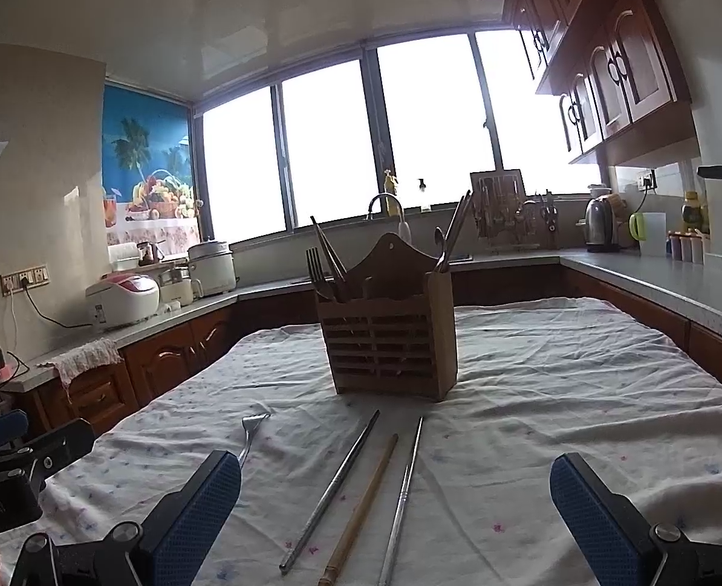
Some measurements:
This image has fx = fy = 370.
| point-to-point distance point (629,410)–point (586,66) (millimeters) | 1479 |
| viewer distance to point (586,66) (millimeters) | 1087 |
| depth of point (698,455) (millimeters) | 164 |
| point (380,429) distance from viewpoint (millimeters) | 324 |
